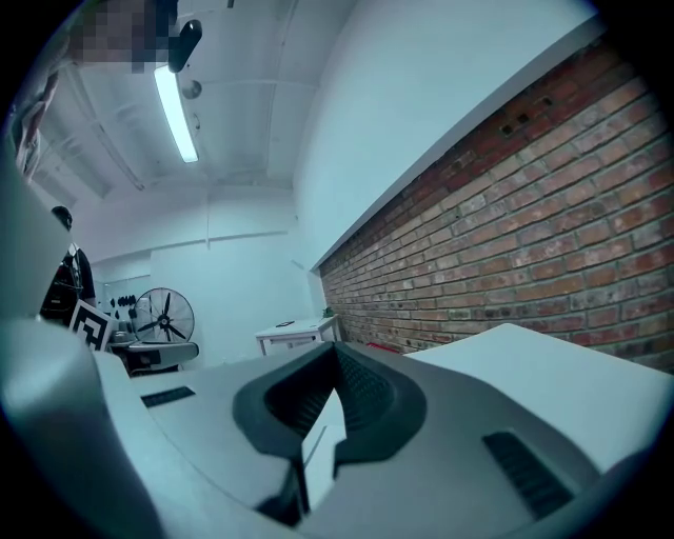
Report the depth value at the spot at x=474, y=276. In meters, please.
About 0.50 metres
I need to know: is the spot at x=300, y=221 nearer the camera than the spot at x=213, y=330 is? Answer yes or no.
No
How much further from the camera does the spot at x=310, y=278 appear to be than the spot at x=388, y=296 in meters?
About 1.33 metres
